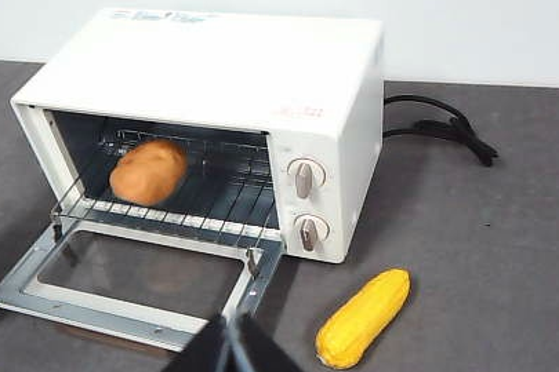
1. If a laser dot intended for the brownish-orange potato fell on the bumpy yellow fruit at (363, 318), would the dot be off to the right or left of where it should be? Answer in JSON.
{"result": "right"}
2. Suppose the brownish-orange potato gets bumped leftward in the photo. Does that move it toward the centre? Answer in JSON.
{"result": "no"}
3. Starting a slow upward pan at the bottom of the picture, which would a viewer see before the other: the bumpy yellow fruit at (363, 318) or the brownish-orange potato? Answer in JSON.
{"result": "the bumpy yellow fruit"}
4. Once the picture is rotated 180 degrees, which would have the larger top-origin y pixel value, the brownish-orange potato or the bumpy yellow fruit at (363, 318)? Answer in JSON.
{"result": "the brownish-orange potato"}
